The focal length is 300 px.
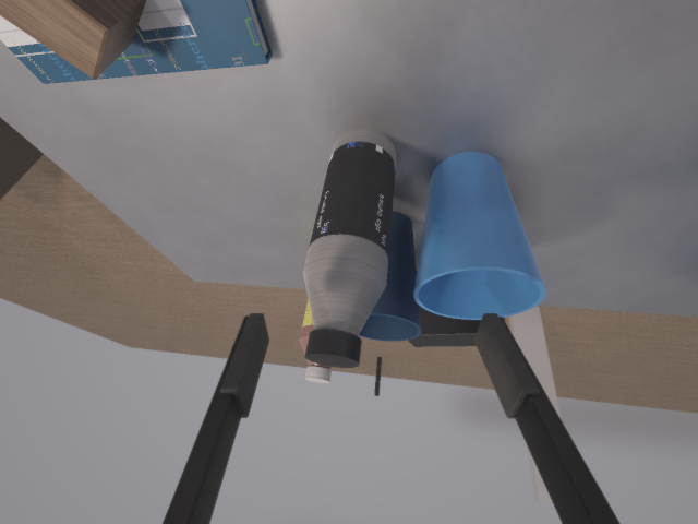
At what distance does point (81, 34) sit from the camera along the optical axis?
14.2 centimetres

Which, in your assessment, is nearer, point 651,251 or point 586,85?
point 586,85

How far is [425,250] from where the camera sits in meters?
0.20

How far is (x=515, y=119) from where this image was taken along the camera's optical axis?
20.4cm

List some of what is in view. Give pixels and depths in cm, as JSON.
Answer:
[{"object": "cup", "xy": [474, 240], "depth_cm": 17.8}, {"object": "bottle", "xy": [349, 246], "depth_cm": 17.2}]

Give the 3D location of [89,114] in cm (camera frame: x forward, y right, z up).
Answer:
(24.7, -21.1, 12.1)

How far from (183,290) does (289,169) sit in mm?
2555

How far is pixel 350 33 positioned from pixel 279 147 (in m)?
0.10

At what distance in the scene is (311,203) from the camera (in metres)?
0.31

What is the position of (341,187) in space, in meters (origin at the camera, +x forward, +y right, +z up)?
(0.197, -0.005, 0.049)

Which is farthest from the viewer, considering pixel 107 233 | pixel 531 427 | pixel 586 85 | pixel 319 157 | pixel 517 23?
pixel 107 233

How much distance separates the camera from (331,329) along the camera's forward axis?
159 millimetres

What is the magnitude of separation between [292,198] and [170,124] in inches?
4.55

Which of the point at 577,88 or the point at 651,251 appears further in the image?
the point at 651,251

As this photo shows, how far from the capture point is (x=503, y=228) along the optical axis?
183 millimetres

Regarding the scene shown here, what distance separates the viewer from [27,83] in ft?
0.75

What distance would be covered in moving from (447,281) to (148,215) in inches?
13.78

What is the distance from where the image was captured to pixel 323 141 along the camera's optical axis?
0.786 ft
